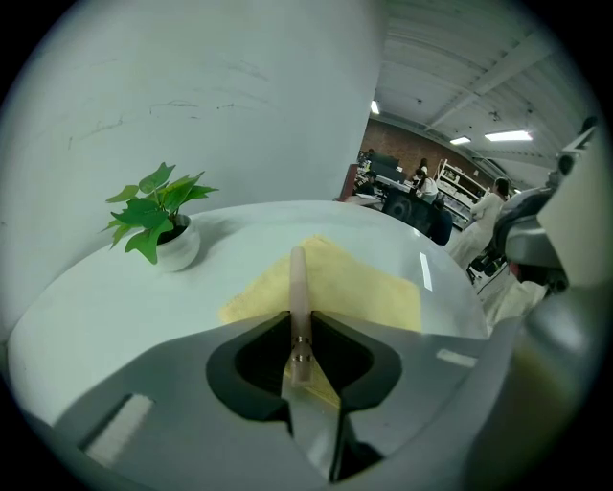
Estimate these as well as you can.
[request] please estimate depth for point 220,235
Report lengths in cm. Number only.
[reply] 18.5
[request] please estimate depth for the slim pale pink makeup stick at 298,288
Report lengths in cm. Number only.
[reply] 13.3
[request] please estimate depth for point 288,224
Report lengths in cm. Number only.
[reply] 23.1
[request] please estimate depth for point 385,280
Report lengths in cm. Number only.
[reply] 16.0
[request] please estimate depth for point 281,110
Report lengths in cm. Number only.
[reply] 33.4
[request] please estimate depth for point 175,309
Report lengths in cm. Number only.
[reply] 10.1
